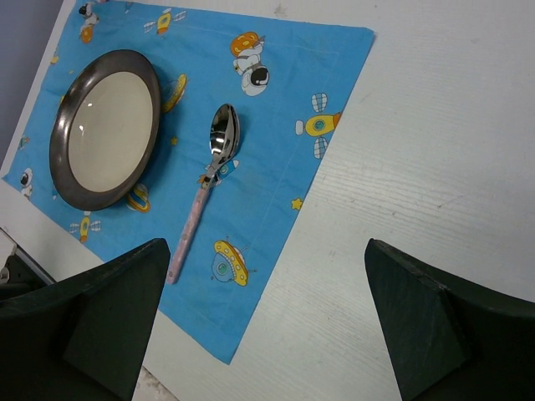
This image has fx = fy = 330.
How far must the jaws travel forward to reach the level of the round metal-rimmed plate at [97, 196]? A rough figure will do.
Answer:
20 cm
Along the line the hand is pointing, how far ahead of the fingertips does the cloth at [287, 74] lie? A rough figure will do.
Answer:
25 cm
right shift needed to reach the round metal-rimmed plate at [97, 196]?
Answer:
no
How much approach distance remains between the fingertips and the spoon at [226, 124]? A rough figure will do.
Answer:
20 cm
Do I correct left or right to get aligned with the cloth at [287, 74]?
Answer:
right
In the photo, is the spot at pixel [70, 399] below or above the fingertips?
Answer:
below
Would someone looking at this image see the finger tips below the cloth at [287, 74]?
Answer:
yes
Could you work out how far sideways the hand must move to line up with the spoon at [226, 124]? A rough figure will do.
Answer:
4 cm left
